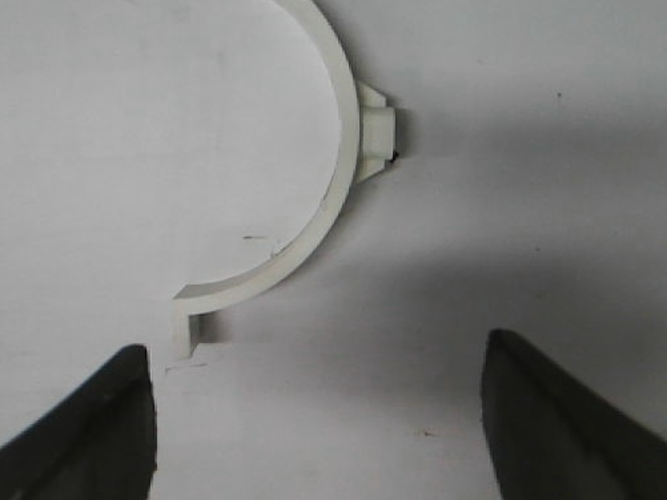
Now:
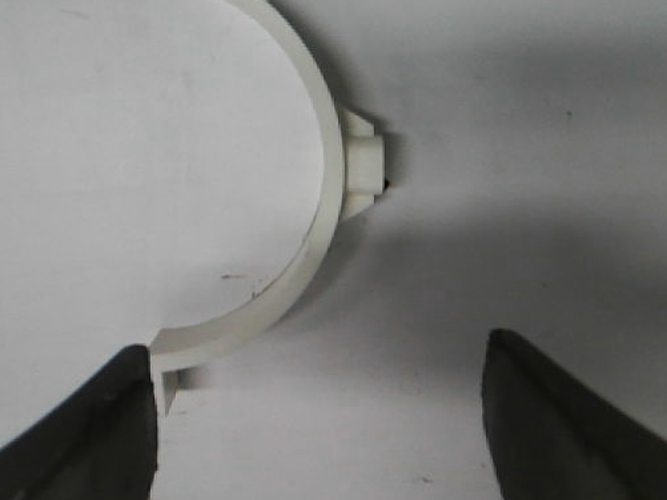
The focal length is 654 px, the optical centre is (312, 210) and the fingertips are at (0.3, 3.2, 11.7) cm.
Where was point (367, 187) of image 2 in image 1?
[379, 152]
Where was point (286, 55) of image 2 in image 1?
[311, 38]
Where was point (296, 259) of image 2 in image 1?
[312, 222]
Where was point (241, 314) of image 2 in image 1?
[260, 271]
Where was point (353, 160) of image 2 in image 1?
[367, 127]
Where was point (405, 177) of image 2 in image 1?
[412, 149]
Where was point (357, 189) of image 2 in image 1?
[370, 154]
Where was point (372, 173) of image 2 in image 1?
[383, 140]
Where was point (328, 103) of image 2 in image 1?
[348, 80]
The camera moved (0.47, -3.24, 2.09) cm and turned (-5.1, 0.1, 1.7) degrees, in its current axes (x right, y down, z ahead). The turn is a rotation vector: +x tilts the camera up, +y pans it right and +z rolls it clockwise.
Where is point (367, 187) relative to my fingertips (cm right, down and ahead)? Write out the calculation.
Match in image 1: (379, 152)
Lens distortion: small
Corrected for the turn = (379, 152) rotated by (5.1, -0.1, -1.7) degrees = (376, 91)
Shift in y = 91 - 187 = -96 px
Pixels from centre = 91 - 210 = -119 px
Depth = (focal length * move down - pixels from centre * move ahead) / shift = (654 * (-3.24) - (-119) * 2.09) / (-96) = (-2118.96 - (-248.71)) / (-96) = -1870.25 / (-96) = 19.5 cm
Right of the camera = (x - centre x) * depth / focal length = (367 - 312) * 19.5 / 654 = 1.6 cm
Down from the camera = (y - centre y) * depth / focal length = (187 - 210) * 19.5 / 654 = -0.7 cm
Offset = (right, down, depth) - fingertips = (1.6, -0.7, 19.5) - (0.3, 3.2, 11.7) = (1.3, -3.9, 7.8) cm
Would the fingertips close on that exact spot? no
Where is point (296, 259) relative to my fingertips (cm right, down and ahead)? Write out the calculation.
Match in image 1: (312, 222)
Lens distortion: small
Corrected for the turn = (312, 222) rotated by (5.1, -0.1, -1.7) degrees = (310, 164)
Shift in y = 164 - 259 = -95 px
Pixels from centre = 164 - 210 = -46 px
Depth = (focal length * move down - pixels from centre * move ahead) / shift = (654 * (-3.24) - (-46) * 2.09) / (-95) = (-2118.96 - (-96.14)) / (-95) = -2022.82 / (-95) = 21.3 cm
Right of the camera = (x - centre x) * depth / focal length = (296 - 312) * 21.3 / 654 = -0.5 cm
Down from the camera = (y - centre y) * depth / focal length = (259 - 210) * 21.3 / 654 = 1.6 cm
Offset = (right, down, depth) - fingertips = (-0.5, 1.6, 21.3) - (0.3, 3.2, 11.7) = (-0.8, -1.6, 9.6) cm
Would the fingertips close on that exact spot? no
